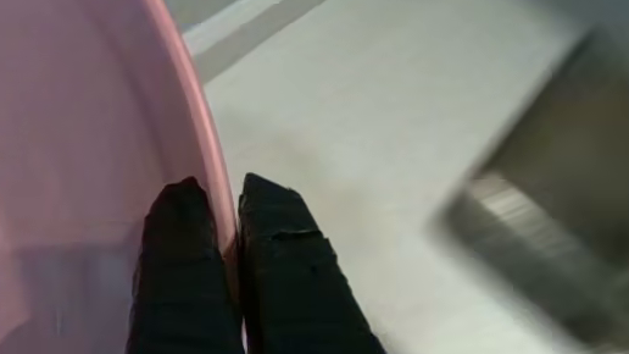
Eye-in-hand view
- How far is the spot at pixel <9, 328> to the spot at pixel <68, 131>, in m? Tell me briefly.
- About 0.049 m apart.
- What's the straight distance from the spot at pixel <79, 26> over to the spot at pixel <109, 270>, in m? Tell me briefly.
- About 0.050 m apart.
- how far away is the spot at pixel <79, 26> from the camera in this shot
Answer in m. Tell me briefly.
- Somewhere near 0.153 m.
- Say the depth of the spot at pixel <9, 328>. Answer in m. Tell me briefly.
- The spot at pixel <9, 328> sits about 0.171 m away.
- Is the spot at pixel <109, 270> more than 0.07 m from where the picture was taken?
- Yes
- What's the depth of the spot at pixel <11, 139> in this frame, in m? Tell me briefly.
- Depth: 0.165 m.
